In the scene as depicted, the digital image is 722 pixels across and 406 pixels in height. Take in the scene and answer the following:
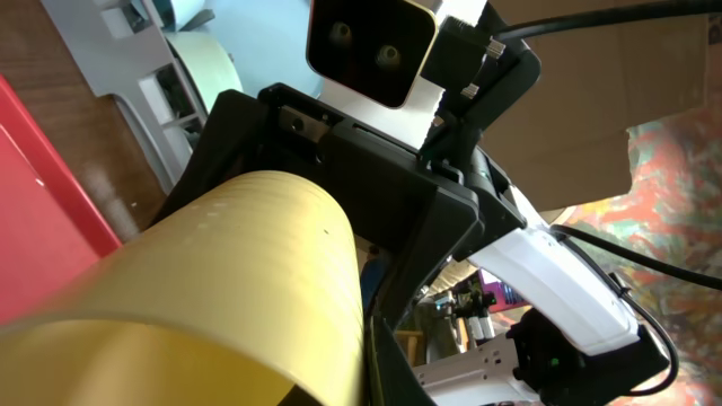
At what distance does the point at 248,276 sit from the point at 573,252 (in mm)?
302

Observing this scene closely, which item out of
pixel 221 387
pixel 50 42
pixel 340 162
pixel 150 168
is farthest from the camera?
pixel 150 168

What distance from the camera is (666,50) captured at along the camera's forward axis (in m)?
0.72

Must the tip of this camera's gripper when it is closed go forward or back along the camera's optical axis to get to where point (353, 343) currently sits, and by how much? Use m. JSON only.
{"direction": "back", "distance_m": 0.025}

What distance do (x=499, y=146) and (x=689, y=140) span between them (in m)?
2.01

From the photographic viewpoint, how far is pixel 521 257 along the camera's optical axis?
268 millimetres

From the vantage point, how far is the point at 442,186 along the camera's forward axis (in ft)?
0.48

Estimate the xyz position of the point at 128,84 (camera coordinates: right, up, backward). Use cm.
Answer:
(-22.6, 11.6, -35.0)

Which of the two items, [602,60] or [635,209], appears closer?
[602,60]

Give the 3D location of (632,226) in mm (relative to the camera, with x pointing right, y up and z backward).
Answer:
(1705, -137, -2286)

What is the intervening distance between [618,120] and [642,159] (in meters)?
1.76

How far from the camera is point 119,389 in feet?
0.28

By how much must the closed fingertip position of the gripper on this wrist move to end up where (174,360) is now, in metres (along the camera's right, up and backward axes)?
(-0.051, -0.009, -0.005)

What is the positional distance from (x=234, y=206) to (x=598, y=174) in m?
0.96

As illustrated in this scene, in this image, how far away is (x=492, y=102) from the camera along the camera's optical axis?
20.8 cm

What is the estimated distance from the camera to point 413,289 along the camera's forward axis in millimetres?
124

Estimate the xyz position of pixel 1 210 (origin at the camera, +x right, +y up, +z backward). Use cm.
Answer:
(-26.8, -0.4, -27.0)

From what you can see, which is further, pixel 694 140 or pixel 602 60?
pixel 694 140

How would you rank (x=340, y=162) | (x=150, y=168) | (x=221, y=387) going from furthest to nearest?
(x=150, y=168)
(x=340, y=162)
(x=221, y=387)

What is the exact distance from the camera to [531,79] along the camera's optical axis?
20.4cm

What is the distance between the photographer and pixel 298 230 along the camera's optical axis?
3.22 inches

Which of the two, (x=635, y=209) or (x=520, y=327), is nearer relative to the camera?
(x=520, y=327)

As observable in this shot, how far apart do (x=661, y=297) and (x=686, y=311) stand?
0.616 ft

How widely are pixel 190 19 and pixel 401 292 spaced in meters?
0.38

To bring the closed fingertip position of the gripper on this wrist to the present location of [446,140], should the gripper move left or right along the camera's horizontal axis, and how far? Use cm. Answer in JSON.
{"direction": "right", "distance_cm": 5.1}

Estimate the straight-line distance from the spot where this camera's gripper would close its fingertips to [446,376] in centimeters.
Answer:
40.4

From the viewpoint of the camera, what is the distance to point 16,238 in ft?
0.90
